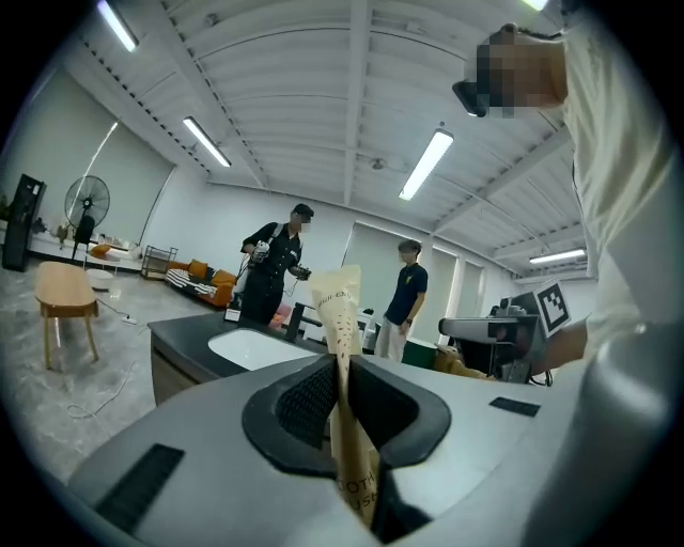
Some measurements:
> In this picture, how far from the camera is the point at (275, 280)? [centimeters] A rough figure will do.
about 140 cm
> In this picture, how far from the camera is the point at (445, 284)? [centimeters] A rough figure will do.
about 341 cm
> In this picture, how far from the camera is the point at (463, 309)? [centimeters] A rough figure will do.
about 338 cm
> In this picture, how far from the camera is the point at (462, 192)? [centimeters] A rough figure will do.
about 202 cm
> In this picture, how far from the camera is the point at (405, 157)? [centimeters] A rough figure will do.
about 183 cm
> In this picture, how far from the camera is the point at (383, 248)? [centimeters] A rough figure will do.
about 348 cm
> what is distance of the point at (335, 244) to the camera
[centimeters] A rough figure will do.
about 343 cm
